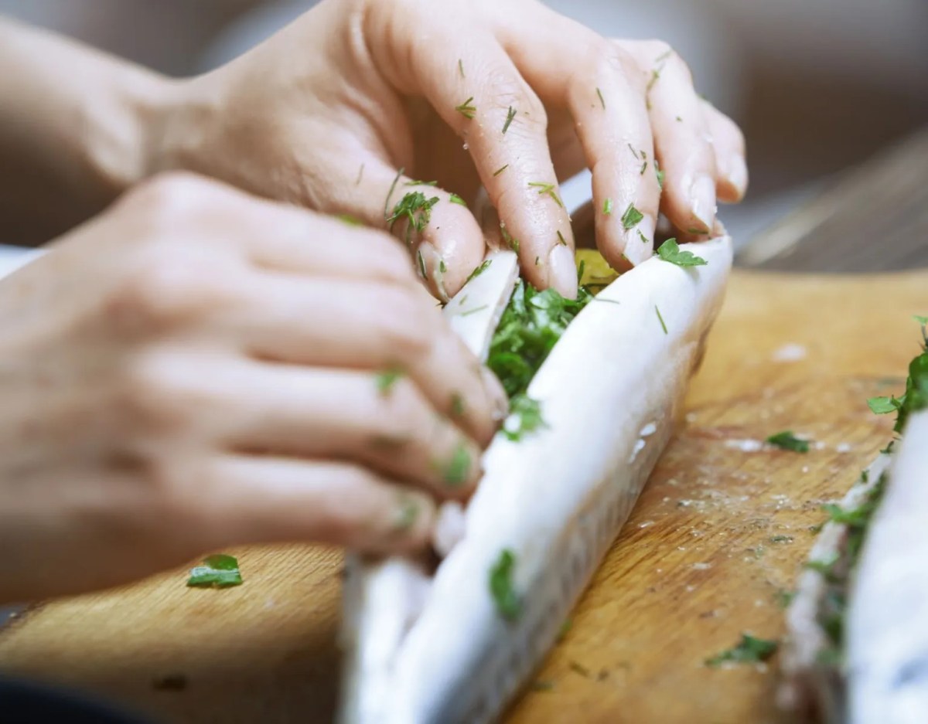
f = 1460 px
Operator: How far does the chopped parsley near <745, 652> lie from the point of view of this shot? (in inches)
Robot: Around 14 inches
